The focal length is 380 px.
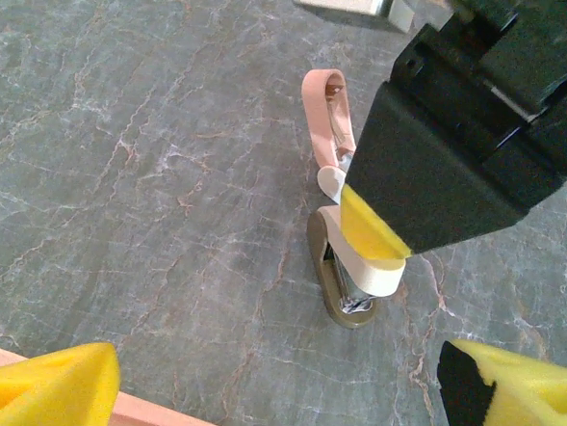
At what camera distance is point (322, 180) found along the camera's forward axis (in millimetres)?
243

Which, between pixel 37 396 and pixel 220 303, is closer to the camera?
pixel 37 396

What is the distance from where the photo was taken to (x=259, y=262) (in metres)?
0.21

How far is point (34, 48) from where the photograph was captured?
0.27 metres

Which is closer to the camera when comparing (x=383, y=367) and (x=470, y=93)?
(x=470, y=93)

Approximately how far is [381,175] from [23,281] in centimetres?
17.8

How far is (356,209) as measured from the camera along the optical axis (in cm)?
13.8

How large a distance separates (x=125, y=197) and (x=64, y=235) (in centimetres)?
3.9

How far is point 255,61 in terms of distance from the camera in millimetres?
308

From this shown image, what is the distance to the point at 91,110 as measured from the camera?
248 millimetres

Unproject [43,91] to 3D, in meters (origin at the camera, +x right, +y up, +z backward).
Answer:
(-0.160, 0.081, -0.248)

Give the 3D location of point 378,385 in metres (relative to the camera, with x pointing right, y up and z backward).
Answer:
(0.049, -0.088, -0.193)

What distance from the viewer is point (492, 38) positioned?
0.327ft

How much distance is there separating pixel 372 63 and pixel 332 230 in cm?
20.7

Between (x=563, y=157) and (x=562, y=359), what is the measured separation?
0.19 metres

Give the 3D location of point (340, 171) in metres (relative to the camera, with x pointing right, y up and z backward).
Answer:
(0.034, 0.025, -0.230)

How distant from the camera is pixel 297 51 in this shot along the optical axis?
0.33 m

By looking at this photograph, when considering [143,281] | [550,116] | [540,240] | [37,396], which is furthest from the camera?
[540,240]

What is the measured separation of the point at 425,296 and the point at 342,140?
0.11 meters

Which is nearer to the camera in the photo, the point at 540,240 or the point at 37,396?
the point at 37,396

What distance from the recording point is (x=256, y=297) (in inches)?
8.05

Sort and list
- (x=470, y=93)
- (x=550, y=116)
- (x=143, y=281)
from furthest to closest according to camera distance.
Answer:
(x=143, y=281) > (x=470, y=93) > (x=550, y=116)

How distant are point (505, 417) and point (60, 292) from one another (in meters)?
0.19
